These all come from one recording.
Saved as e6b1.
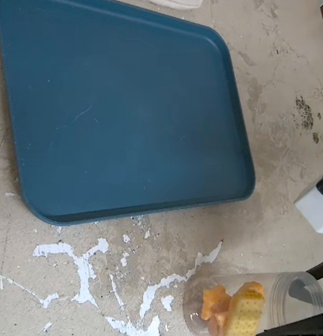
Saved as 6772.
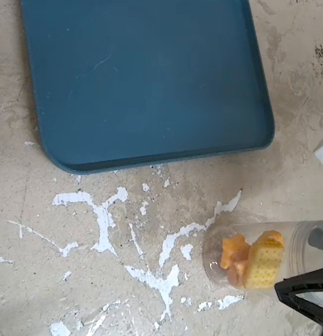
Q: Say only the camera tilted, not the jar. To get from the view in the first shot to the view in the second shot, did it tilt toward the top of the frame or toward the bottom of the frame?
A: Toward the bottom of the frame
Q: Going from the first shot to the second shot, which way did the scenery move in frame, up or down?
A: Up
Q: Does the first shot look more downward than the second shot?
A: No
